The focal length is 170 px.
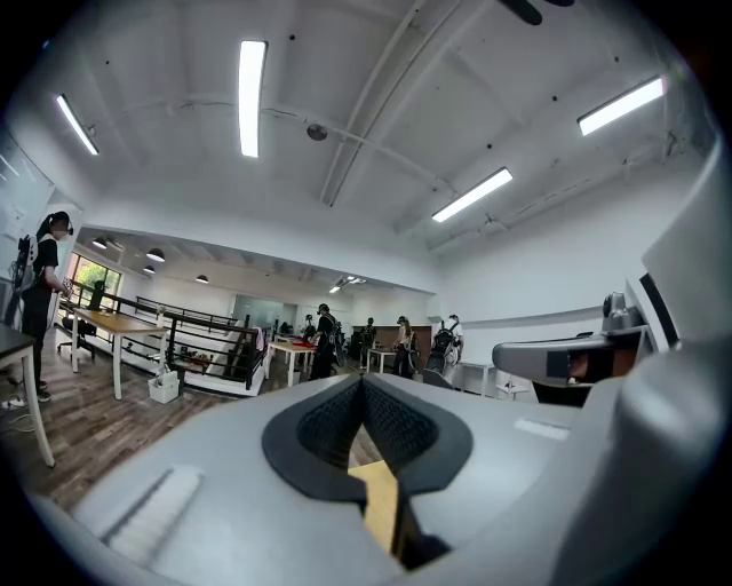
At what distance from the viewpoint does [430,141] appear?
1786 mm

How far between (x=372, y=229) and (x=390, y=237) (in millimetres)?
463

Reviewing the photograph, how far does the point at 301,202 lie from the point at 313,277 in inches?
112.08

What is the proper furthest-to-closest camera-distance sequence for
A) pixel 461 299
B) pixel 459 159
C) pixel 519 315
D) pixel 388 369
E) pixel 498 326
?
1. pixel 388 369
2. pixel 461 299
3. pixel 498 326
4. pixel 519 315
5. pixel 459 159

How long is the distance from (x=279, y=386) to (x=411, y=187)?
4241 millimetres

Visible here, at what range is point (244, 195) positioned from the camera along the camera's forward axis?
2.498 m

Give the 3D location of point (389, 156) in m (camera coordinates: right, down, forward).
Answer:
(0.406, -1.965, 2.133)

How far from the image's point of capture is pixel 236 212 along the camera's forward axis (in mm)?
2408

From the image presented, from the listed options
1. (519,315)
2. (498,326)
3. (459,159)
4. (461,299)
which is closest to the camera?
(459,159)

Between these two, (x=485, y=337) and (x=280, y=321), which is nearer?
(x=485, y=337)

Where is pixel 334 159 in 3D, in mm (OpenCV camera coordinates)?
(-392, -1898, 2134)

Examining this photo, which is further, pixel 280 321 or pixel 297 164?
pixel 280 321

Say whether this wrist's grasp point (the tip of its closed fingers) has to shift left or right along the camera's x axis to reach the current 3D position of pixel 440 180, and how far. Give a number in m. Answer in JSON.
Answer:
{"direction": "right", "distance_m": 1.026}

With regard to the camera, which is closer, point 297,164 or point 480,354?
point 297,164

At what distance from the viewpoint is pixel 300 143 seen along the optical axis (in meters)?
2.020

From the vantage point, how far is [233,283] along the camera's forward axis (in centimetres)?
482.7

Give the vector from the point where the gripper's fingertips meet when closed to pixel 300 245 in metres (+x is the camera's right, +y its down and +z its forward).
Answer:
(-1.053, -0.822, 2.689)

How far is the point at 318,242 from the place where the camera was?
295.3cm

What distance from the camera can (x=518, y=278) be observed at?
2.429 meters

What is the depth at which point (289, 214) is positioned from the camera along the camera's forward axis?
281.6cm

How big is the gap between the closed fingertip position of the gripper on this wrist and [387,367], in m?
5.809

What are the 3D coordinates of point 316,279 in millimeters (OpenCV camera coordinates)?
(-1493, -354, 5560)

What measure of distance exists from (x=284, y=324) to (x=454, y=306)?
4.884 m

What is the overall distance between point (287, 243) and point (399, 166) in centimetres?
217.9

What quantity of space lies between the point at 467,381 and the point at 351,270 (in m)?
3.285

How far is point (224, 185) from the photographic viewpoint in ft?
7.695

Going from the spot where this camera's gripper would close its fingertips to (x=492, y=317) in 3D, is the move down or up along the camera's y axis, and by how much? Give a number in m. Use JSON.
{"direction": "down", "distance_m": 0.460}
